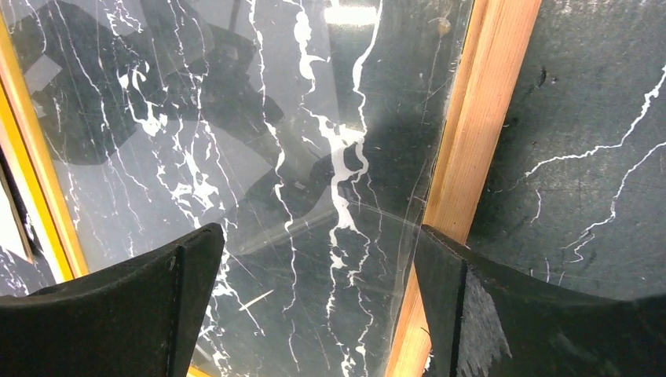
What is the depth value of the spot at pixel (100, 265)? 31.6 centimeters
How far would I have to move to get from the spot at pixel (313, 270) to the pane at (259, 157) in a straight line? 7.7 centimeters
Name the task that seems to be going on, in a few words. Possibly handling a wood-edged frame
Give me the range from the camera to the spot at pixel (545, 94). 12.7 centimeters
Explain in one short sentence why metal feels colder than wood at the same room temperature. Metal conducts heat away from your skin faster than wood does.
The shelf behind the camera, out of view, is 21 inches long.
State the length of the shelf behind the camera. 21 inches
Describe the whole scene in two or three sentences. Two black gripper fingers reach in from the bottom over a dark, marble-like surface with white veins. A clear, shiny sheet lies between light wooden strips and shows reflections. More wood-coloured edging is visible at the left.
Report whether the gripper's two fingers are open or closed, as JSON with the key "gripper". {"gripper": "open"}
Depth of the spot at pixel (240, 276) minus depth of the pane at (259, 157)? 5.0 centimeters
